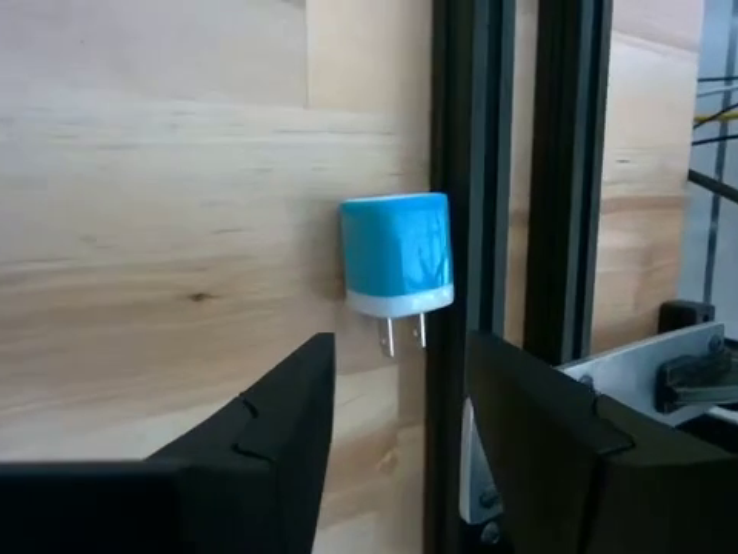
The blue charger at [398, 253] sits 15 cm from the camera.
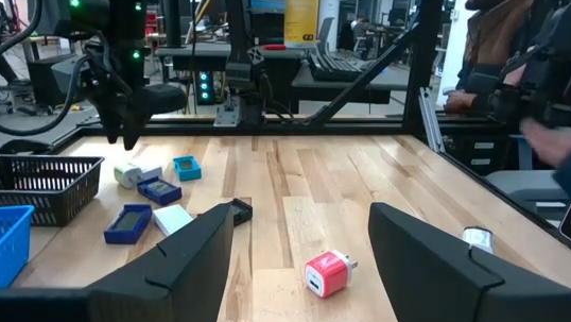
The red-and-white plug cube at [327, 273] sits 31 cm from the camera.
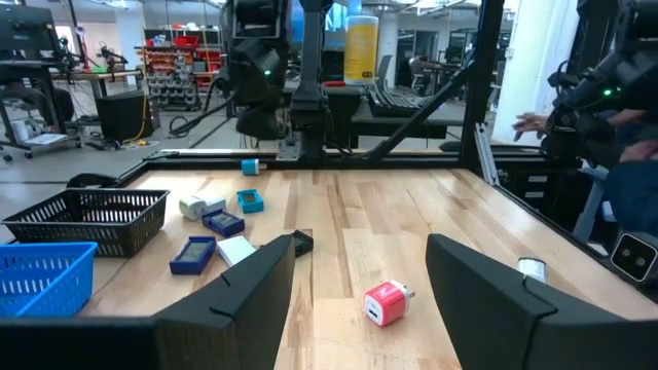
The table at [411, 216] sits 55 cm from the camera.
